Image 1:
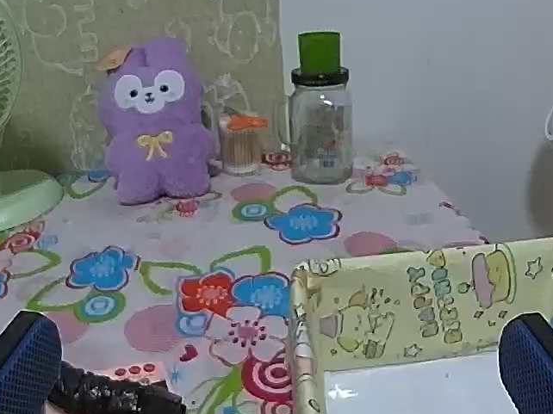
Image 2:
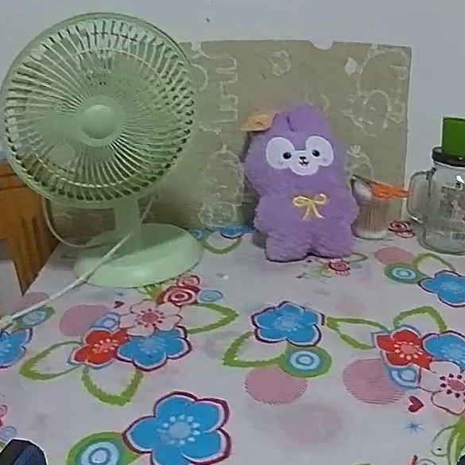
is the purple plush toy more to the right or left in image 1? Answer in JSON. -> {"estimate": "left"}
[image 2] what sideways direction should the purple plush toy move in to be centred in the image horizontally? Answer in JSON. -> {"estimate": "left"}
